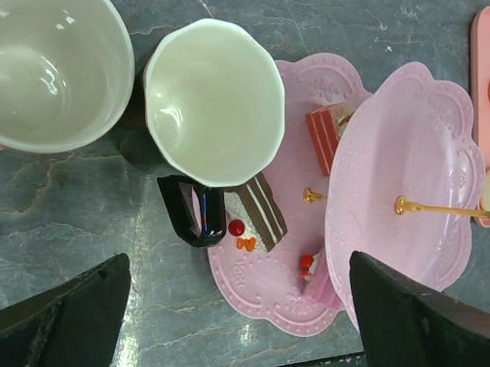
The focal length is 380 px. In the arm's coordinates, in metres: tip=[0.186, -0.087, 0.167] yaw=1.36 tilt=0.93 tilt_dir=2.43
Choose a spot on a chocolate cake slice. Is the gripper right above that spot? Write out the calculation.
Chocolate cake slice: at (249, 201)
Going straight down, the gripper lands at: (124, 224)
Error right in the image: about 0.095 m
Error up in the image: about 0.014 m
Image right, in the arm's axes = (cos(yaw), sin(yaw)) = (cos(1.36), sin(1.36)) = (0.209, 0.978)
Image up, in the arm's axes = (-sin(yaw), cos(yaw)) = (-0.978, 0.209)
Move = error right * image right + error up * image up = 0.095 * (0.209, 0.978) + 0.014 * (-0.978, 0.209) = (0.006, 0.096) m
Target = tip + move = (0.186, -0.087) + (0.006, 0.096) = (0.192, 0.009) m
Distance to move = sqrt(0.006^2 + 0.096^2) = 0.096 m
Lined up (within 0.02 m)? 0.096 >= 0.02, so no
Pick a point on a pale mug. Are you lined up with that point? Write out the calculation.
Pale mug: at (30, 56)
Going straight down, the gripper lands at: (124, 224)
Error right in the image: about -0.057 m
Error up in the image: about 0.110 m
Image right, in the arm's axes = (cos(yaw), sin(yaw)) = (cos(1.36), sin(1.36)) = (0.209, 0.978)
Image up, in the arm's axes = (-sin(yaw), cos(yaw)) = (-0.978, 0.209)
Move = error right * image right + error up * image up = -0.057 * (0.209, 0.978) + 0.110 * (-0.978, 0.209) = (-0.119, -0.033) m
Target = tip + move = (0.186, -0.087) + (-0.119, -0.033) = (0.067, -0.120) m
Distance to move = sqrt((-0.119)^2 + (-0.033)^2) = 0.123 m
Lined up (within 0.02 m)? 0.123 >= 0.02, so no
